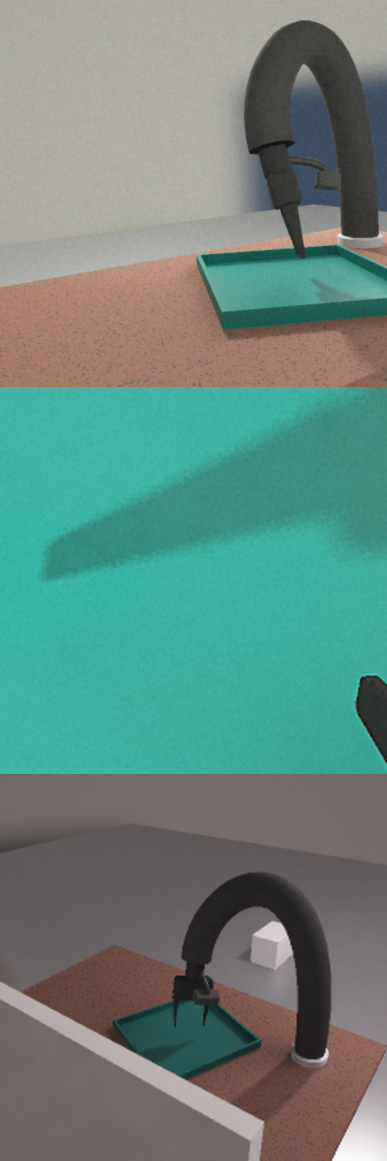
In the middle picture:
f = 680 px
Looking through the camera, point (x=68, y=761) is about 15.1 cm away.
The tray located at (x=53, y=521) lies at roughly 13.8 cm from the camera.
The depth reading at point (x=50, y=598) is 14.1 cm.
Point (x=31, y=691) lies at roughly 14.5 cm from the camera.
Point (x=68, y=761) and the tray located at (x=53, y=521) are 5.4 cm apart.
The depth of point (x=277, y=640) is 16.3 cm.
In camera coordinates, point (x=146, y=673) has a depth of 15.3 cm.
